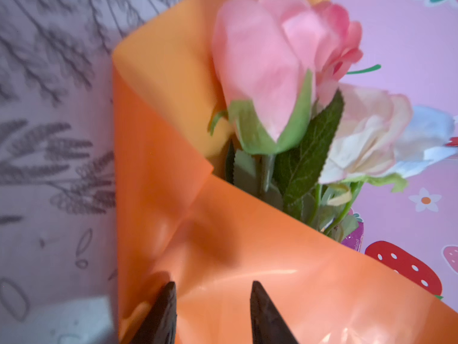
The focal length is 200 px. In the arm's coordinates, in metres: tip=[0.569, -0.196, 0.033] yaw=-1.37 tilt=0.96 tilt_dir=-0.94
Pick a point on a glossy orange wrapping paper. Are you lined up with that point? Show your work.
Glossy orange wrapping paper: at (209, 255)
Where the gripper would land if it went straight down: (204, 287)
Error right in the picture ≈ 0.004 m
Error up in the picture ≈ 0.014 m
Picture right, in the arm's axes = (cos(yaw), sin(yaw)) = (cos(-1.37), sin(-1.37)) = (0.199, -0.980)
Picture up, in the arm's axes = (-sin(yaw), cos(yaw)) = (0.980, 0.199)
Move = error right · picture right + error up · picture up = 0.004 · (0.199, -0.980) + 0.014 · (0.980, 0.199) = (0.015, -0.001) m
Goal = tip + move = (0.569, -0.196) + (0.015, -0.001) = (0.584, -0.197) m
Length of the move = √(0.015² + (-0.001)²) = 0.015 m
Lined up (within 0.02 m)? 0.015 < 0.02, so yes
